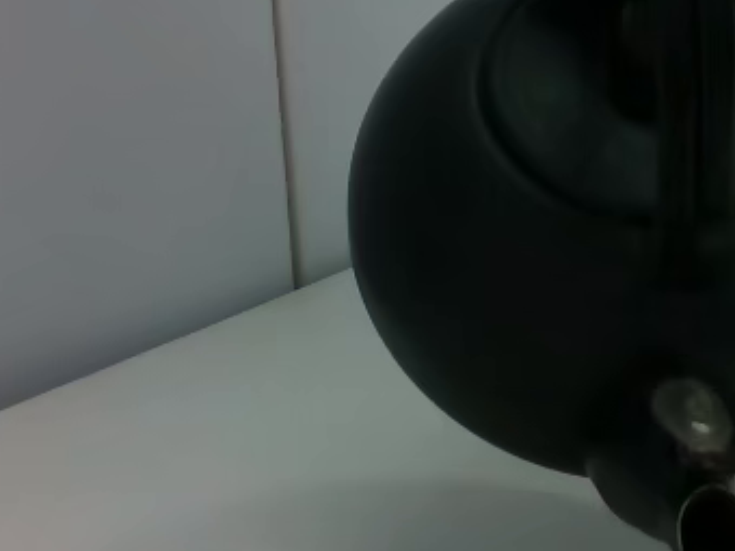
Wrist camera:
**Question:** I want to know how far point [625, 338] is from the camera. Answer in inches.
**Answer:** 9.0

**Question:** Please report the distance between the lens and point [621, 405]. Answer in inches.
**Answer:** 9.1

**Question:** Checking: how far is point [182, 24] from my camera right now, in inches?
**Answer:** 18.8

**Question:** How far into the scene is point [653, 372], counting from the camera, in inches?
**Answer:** 9.0

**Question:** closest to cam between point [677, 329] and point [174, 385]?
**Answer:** point [677, 329]

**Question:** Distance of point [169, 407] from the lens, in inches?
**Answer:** 17.5

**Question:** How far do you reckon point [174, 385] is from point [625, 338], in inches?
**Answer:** 10.1

